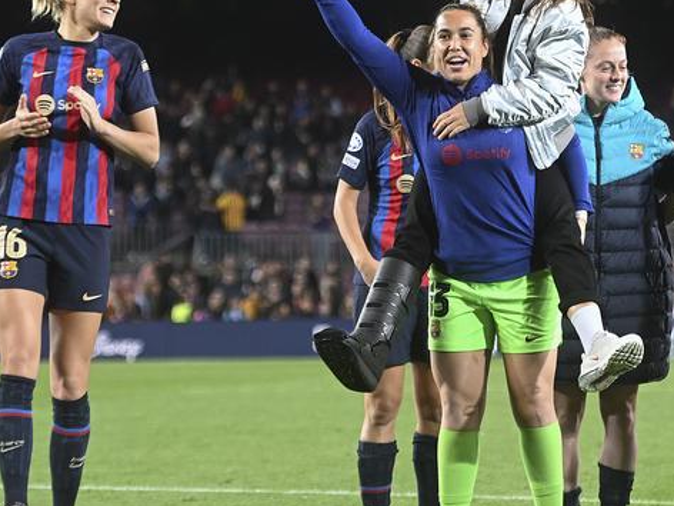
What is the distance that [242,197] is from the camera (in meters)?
66.5

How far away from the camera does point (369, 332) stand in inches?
595

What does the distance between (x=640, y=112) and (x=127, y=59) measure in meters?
2.74

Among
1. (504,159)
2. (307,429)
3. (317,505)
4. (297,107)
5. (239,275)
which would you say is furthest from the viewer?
(297,107)

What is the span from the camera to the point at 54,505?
53.3 ft

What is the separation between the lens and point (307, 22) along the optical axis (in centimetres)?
7612

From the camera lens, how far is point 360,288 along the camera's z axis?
2214 centimetres

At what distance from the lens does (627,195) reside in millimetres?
17980

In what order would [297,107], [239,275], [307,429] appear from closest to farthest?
1. [307,429]
2. [239,275]
3. [297,107]

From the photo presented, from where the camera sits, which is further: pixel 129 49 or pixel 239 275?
pixel 239 275

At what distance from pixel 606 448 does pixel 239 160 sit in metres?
51.0

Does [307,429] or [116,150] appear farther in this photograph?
[307,429]

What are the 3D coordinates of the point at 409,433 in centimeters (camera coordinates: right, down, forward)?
(55, 139, 3064)

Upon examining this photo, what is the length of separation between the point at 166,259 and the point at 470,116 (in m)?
47.5

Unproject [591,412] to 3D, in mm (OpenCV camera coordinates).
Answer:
(2114, 1320, 33076)

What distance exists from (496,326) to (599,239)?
7.53ft

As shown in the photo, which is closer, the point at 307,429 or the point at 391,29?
the point at 307,429

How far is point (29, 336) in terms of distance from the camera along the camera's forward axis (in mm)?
16176

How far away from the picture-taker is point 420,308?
61.6 ft

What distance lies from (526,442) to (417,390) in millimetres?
2784

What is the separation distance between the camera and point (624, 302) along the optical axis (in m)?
17.9

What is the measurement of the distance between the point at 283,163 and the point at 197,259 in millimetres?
7688

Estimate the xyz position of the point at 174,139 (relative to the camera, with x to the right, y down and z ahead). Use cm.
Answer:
(-292, -204, 7156)
